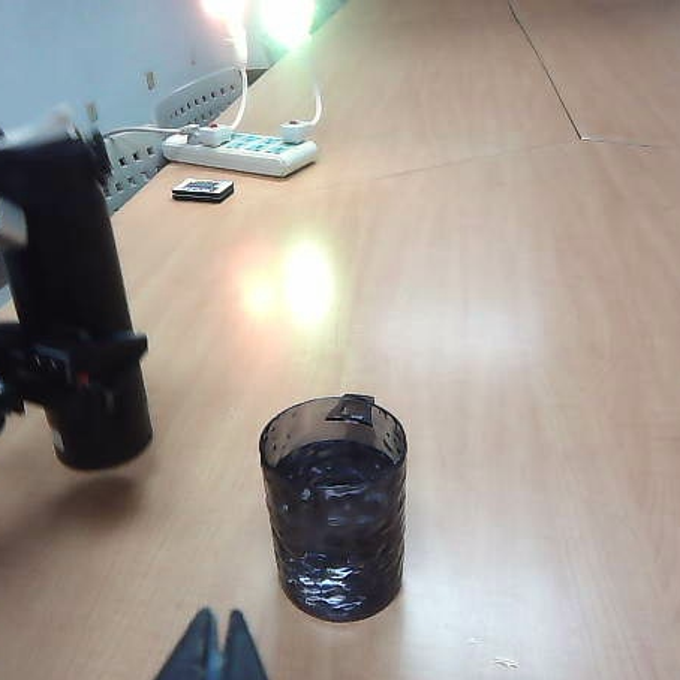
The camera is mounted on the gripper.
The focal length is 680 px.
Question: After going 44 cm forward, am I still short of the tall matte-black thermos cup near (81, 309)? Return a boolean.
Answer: False

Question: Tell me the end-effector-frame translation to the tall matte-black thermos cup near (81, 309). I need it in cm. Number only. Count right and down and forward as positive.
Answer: -11.2, 10.3, 29.1

